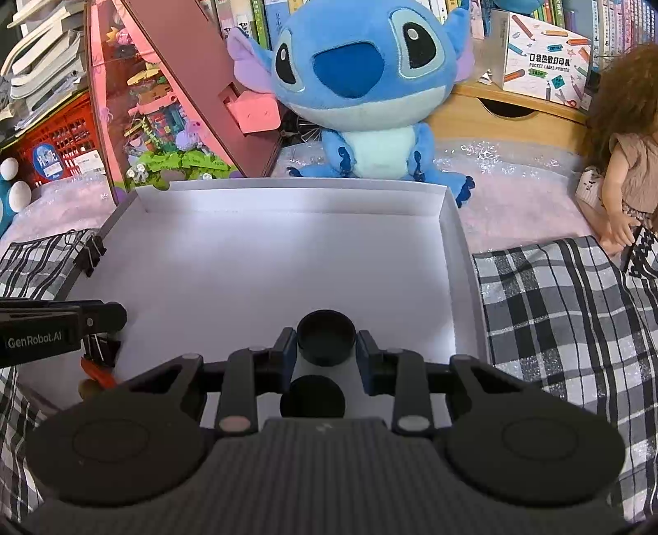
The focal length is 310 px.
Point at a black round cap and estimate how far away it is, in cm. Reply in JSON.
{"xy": [325, 333], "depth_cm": 15.4}
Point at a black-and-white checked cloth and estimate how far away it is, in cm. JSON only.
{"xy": [572, 326], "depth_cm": 15.2}
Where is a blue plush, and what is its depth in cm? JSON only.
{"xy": [364, 69], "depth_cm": 16.8}
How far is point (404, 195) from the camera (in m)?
0.231
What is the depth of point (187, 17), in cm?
19.0
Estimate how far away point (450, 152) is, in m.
0.296
